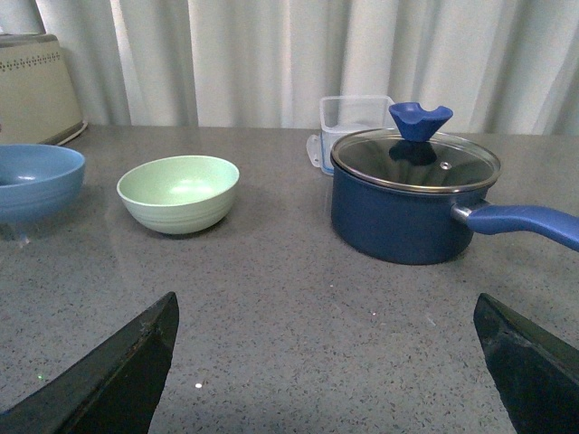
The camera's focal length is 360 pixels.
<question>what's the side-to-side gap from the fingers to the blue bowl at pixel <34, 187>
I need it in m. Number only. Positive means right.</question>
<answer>-0.261</answer>
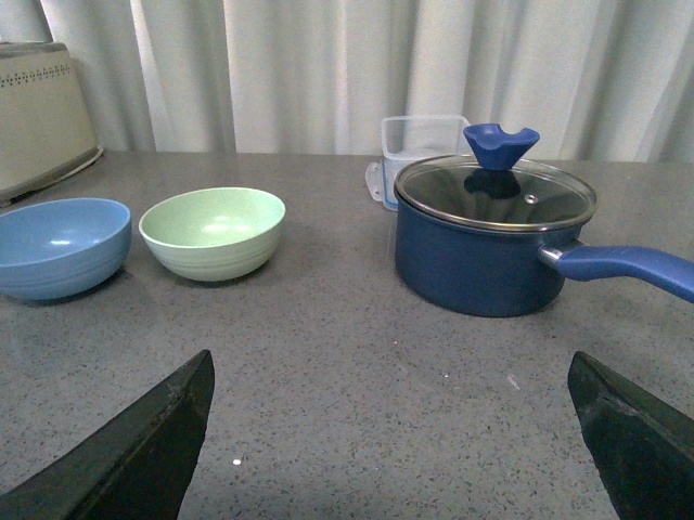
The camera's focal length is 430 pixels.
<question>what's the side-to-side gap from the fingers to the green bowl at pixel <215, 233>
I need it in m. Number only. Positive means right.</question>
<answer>-0.151</answer>
